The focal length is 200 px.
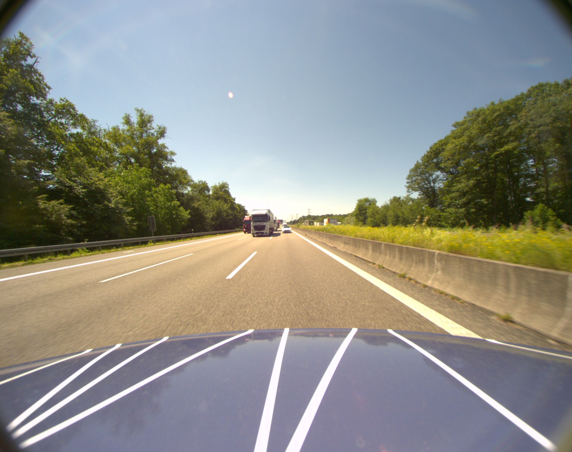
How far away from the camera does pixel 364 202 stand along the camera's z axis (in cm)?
7756

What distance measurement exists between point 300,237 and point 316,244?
8648 mm

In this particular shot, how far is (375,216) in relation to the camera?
203 feet

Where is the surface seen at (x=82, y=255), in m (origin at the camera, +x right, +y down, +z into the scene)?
(-14.80, 1.99, 14.52)

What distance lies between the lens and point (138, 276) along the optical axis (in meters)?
7.12

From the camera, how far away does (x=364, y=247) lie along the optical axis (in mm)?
8395

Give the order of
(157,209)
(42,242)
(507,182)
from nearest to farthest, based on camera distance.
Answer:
1. (42,242)
2. (157,209)
3. (507,182)

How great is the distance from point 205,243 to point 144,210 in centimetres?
1323

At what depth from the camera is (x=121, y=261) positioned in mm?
10637

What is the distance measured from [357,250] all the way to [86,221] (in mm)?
24081

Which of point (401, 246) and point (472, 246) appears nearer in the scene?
point (472, 246)

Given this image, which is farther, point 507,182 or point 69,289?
point 507,182

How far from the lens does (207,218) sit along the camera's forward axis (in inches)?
1982

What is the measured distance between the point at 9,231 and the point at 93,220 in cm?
590

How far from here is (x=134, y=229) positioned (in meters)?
27.9

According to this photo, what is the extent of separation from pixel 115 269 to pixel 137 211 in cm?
2412

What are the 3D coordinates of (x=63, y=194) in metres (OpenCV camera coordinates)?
(-21.98, -3.26, 19.70)

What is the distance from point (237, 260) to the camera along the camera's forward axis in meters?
9.83

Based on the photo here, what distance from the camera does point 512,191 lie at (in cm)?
4182

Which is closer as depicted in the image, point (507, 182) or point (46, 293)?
point (46, 293)

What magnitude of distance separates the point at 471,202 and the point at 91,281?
5907 centimetres

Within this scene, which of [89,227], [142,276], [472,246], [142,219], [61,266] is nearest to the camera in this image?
[472,246]

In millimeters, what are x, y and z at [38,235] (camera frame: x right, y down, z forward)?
(-18220, 507, 14742)
